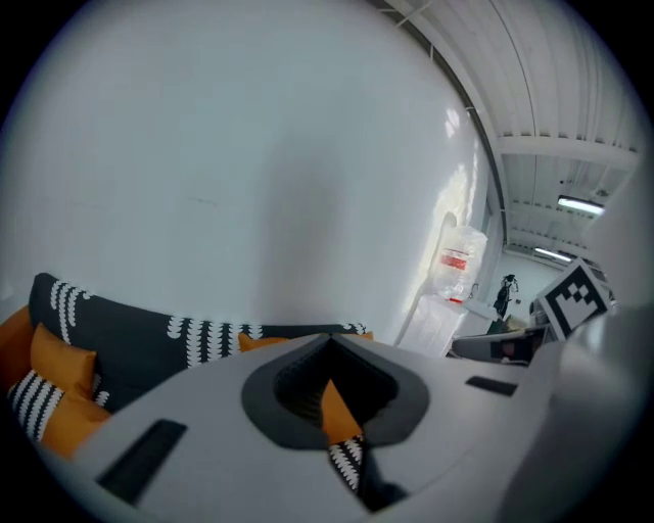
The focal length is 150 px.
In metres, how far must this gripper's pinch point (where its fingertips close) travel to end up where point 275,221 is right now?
0.368

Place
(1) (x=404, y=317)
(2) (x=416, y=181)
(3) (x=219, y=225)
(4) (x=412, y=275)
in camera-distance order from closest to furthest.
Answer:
(3) (x=219, y=225) < (2) (x=416, y=181) < (4) (x=412, y=275) < (1) (x=404, y=317)

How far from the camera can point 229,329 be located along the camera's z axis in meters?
0.397

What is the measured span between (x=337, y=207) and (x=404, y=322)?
33.52 inches

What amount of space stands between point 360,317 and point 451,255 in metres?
0.625

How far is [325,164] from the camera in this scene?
0.419 metres

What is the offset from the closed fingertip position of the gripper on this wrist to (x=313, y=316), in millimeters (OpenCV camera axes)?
(-58, 147, 440)

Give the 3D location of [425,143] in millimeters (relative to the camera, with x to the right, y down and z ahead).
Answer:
(506, -609, 593)

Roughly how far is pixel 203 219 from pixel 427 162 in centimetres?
97.2

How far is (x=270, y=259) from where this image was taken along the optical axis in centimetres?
42.5

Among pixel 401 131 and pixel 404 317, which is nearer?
pixel 401 131

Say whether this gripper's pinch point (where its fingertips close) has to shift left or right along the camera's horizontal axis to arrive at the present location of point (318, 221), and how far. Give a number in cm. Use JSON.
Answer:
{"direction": "left", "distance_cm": 3.4}

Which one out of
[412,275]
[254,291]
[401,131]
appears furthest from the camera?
[412,275]

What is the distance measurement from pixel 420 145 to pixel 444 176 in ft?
0.976

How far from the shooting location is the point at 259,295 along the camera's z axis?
43.7 cm

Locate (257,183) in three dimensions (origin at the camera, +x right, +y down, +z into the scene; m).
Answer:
(-0.180, -0.204, 0.354)

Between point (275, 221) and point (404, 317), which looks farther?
point (404, 317)

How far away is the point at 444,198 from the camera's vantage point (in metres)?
0.779

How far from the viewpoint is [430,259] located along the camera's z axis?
857 mm

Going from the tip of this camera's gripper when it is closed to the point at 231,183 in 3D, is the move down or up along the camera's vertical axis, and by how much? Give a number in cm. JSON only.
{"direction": "up", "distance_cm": 25.0}

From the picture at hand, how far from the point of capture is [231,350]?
0.376 m

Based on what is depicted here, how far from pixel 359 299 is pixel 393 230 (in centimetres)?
33.4

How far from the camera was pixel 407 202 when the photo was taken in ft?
2.047

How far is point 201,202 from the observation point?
30.3 cm

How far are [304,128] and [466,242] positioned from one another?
91.7 cm

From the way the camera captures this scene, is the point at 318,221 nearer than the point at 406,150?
Yes

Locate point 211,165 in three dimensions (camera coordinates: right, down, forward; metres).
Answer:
(-0.283, -0.235, 0.288)
